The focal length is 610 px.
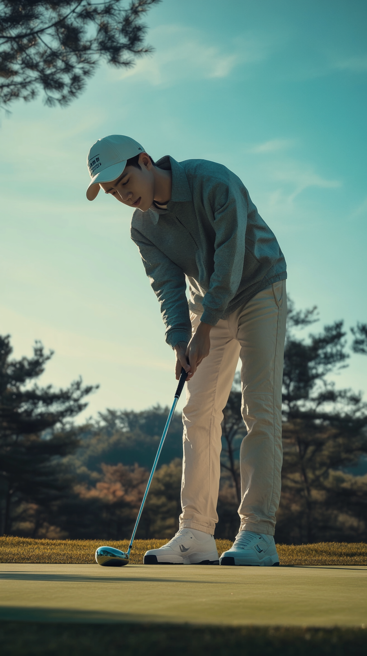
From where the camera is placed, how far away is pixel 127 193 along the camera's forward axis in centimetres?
273

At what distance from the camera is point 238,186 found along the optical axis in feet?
9.31

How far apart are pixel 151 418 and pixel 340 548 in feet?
170

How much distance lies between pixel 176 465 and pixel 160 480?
4.33 m

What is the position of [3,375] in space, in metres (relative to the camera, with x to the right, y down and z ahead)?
(-7.09, 1.87, 23.97)

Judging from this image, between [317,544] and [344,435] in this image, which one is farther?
[344,435]

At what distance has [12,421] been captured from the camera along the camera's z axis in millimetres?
23609

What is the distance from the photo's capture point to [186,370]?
2.82 metres

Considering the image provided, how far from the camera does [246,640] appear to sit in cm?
74

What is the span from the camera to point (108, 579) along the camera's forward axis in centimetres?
155

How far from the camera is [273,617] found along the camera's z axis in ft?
2.95

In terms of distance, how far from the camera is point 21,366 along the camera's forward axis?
79.6 feet

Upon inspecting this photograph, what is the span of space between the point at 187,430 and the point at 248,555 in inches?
29.1

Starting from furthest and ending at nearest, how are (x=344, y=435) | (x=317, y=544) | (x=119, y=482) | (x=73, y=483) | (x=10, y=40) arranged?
(x=119, y=482) → (x=73, y=483) → (x=344, y=435) → (x=10, y=40) → (x=317, y=544)

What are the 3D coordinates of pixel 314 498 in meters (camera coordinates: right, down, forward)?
(5.37, 6.99, 25.02)

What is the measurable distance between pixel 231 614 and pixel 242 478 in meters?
1.97

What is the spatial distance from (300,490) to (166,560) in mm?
23553

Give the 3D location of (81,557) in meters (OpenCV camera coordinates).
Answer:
(-0.53, 1.18, 3.14)

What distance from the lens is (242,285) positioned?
9.64 ft

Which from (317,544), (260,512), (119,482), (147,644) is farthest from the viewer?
(119,482)

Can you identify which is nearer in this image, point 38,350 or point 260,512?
point 260,512

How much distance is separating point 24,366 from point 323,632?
24.4m

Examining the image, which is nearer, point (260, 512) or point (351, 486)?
point (260, 512)
